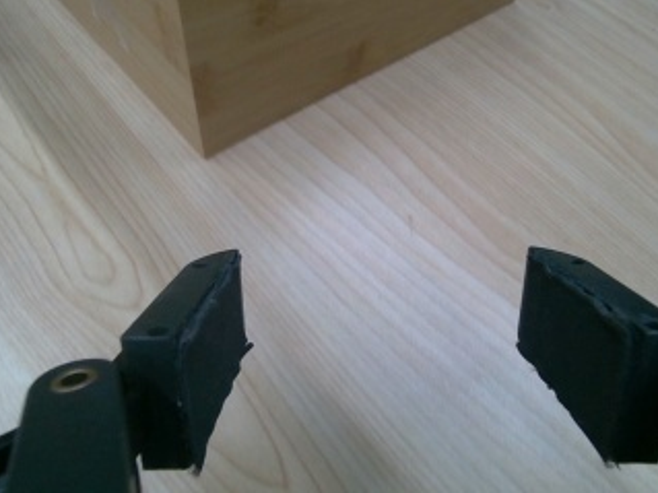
Find the depth of the box at (209, 112).
A) 7.4 centimetres B) 16.9 centimetres C) 11.2 centimetres

B

Find out if the spot at pixel (477, 320) is farther than 7.3 centimetres from the camera
A) No B) Yes

B

depth of the spot at pixel (151, 423)
A) 3.3 centimetres B) 6.9 centimetres C) 14.4 centimetres D) 30.1 centimetres

B

Find the real distance, not the image one, between the spot at pixel (69, 248) and the spot at pixel (477, 320).
A) 33.1 centimetres B) 15.1 centimetres C) 6.9 centimetres

B

Which is farther from the spot the photo was taken from, the spot at pixel (291, 444) or the spot at pixel (555, 378)?
A) the spot at pixel (555, 378) B) the spot at pixel (291, 444)

B

Find the distance between the spot at pixel (469, 83) and the camera.
A) 23.5 centimetres B) 4.3 centimetres C) 13.3 centimetres D) 7.5 centimetres

A

Quick one: depth of the spot at pixel (496, 386)?
A) 15.6 centimetres B) 9.5 centimetres

A

